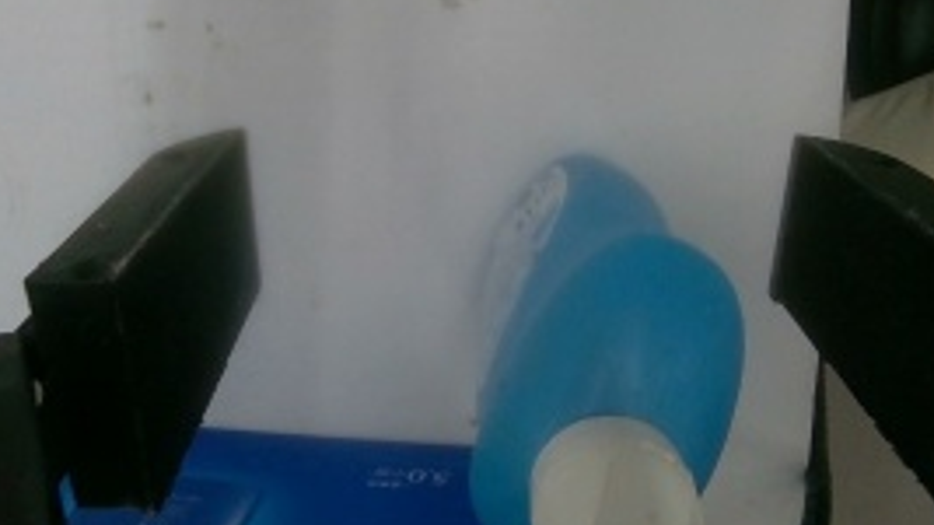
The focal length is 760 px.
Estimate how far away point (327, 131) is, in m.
0.326
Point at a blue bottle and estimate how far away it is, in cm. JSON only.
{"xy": [617, 344], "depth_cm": 16.3}
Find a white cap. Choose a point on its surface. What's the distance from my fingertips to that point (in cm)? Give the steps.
Where the fingertips would meet: pixel (506, 205), depth ≈ 11.4 cm
White cap: pixel (617, 512), depth ≈ 13.8 cm
Forward = object depth - fingertip depth = 13.8 - 11.4 = 2.4 cm
Right of the fingertips ≈ 2.2 cm
Down from the fingertips ≈ 5.8 cm
Total distance = √(forward² + right² + down²) = √(2.4² + 2.2² + 5.8²) = 6.7 cm
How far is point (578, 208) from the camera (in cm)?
23.7
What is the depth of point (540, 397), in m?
0.164
